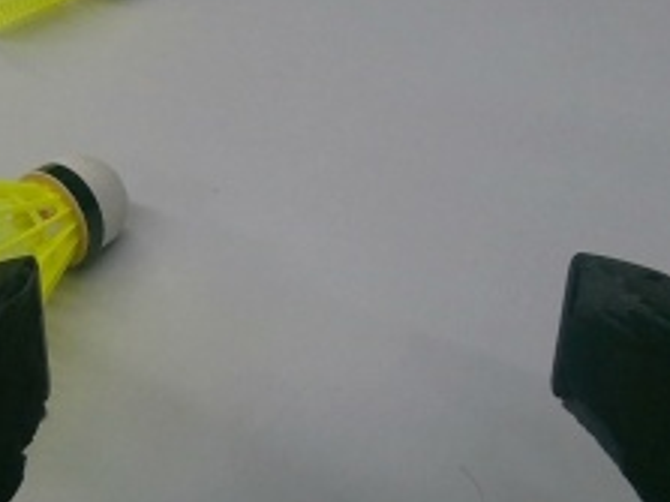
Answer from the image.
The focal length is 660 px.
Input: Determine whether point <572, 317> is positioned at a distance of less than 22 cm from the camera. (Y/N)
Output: Y
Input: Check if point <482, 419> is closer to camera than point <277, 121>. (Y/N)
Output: Y
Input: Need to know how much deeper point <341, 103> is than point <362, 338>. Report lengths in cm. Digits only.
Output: 6.9
